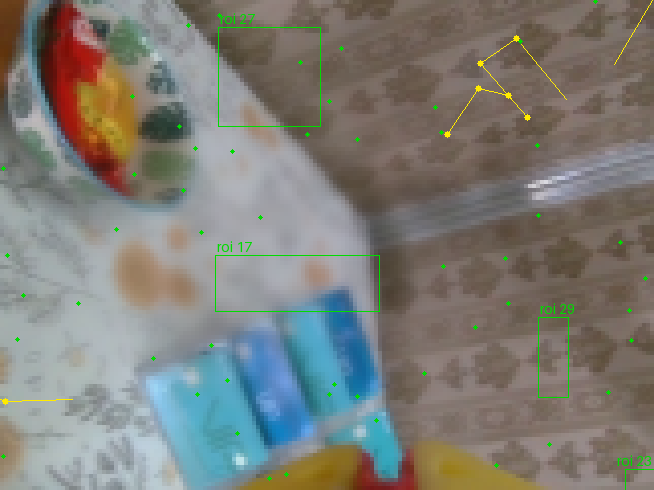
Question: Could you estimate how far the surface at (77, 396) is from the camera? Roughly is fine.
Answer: 305 mm.

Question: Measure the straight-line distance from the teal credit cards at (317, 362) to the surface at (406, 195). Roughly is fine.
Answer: 506 mm.

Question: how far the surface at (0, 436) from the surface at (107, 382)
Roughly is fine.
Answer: 69 mm.

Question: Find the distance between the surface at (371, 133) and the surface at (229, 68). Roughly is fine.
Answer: 216 mm.

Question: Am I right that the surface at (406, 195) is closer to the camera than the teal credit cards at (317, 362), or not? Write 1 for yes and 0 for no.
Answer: 0

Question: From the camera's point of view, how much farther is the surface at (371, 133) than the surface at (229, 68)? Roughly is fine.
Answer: 144 mm.

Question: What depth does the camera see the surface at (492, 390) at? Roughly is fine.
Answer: 747 mm.

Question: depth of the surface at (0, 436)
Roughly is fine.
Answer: 262 mm.

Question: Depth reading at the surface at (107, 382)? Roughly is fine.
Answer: 326 mm.

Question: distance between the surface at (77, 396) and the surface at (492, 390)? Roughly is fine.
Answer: 592 mm.

